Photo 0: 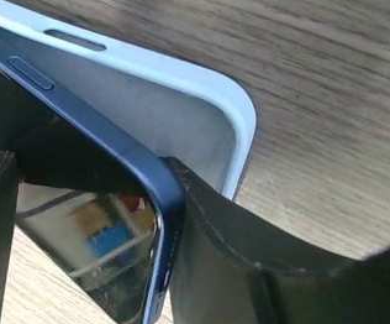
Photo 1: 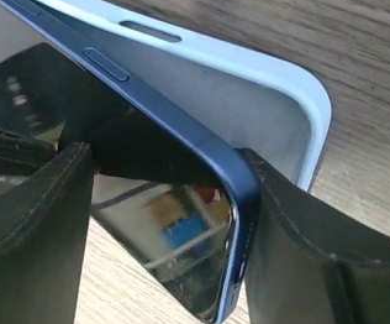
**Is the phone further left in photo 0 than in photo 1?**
yes

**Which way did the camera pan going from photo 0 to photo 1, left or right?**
left

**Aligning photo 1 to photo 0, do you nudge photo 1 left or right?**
left

